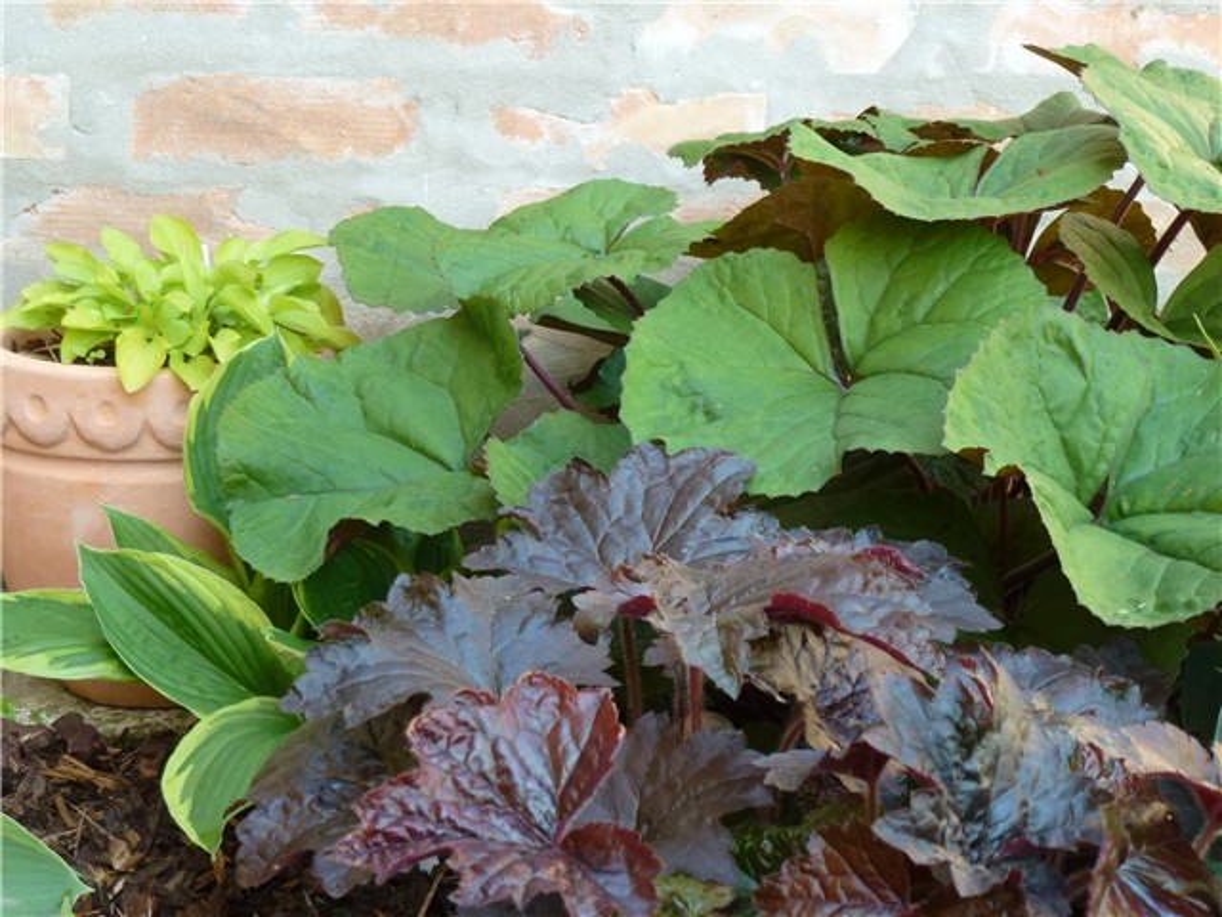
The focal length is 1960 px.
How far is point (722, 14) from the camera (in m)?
1.537
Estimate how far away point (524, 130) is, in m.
1.562
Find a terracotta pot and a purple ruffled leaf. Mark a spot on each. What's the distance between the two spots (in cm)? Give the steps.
Terracotta pot: pixel (119, 694), depth ≈ 144.1 cm
Purple ruffled leaf: pixel (442, 648), depth ≈ 93.4 cm
Gap in the image plane ≈ 29.2 cm
Depth gap = 144.1 - 93.4 = 50.7 cm
Total distance = √(gap in the image plane² + depth gap²) = √(29.2² + 50.7²) = 58.5 cm
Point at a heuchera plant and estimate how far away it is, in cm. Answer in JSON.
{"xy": [758, 660], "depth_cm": 92.6}
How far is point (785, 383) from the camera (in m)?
1.188
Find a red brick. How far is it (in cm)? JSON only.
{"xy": [272, 119], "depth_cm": 153.8}
